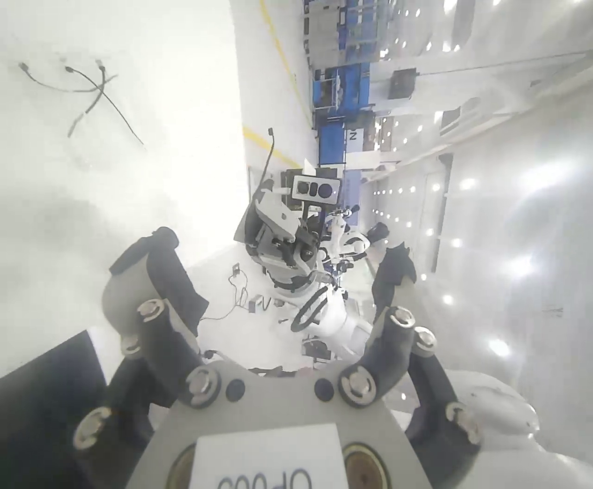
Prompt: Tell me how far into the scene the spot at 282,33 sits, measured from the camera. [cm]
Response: around 290.0 centimeters

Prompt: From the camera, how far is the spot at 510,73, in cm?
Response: around 386.9 centimeters

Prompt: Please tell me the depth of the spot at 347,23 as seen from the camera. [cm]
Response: around 400.2 centimeters

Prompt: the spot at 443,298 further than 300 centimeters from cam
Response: yep

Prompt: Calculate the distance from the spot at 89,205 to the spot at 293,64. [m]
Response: around 4.368 meters

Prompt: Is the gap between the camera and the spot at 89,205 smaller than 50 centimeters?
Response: yep

